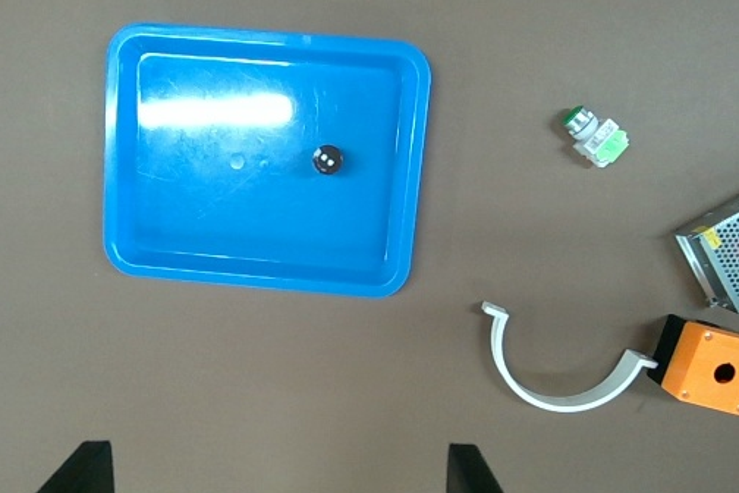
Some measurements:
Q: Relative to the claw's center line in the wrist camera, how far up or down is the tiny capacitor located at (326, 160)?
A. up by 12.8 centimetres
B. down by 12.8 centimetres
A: A
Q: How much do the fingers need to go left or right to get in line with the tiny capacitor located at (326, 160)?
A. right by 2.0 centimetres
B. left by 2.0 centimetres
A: A
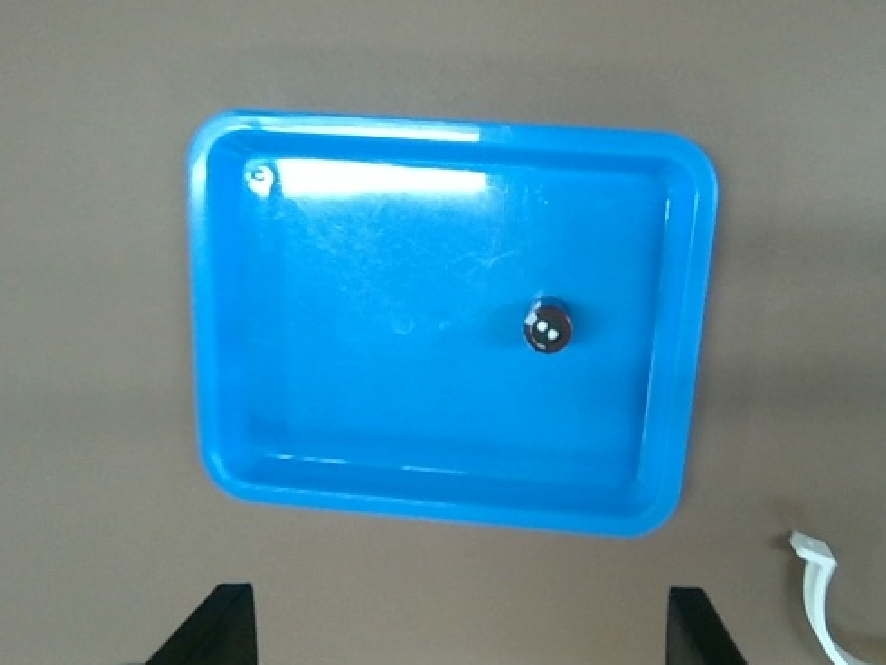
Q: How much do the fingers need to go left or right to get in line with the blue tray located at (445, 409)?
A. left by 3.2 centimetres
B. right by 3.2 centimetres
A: A
